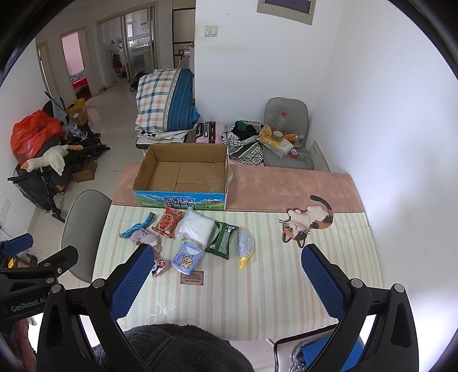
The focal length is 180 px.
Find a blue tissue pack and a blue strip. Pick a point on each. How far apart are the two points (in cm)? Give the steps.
Blue tissue pack: pixel (187, 258), depth ≈ 51.8 cm
Blue strip: pixel (137, 226), depth ≈ 57.2 cm
Difference across the image ≈ 21.6 cm
Depth difference = 57.2 − 51.8 = 5.4 cm
Straight-line distance = √(difference across the image² + depth difference²) = √(21.6² + 5.4²) = 22.3 cm
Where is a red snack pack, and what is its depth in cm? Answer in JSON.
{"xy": [168, 222], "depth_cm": 57.7}
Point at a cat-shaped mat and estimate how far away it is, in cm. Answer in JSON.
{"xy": [308, 225], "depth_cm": 64.7}
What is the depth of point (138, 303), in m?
0.437
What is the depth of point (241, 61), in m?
0.979
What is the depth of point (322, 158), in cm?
115.1
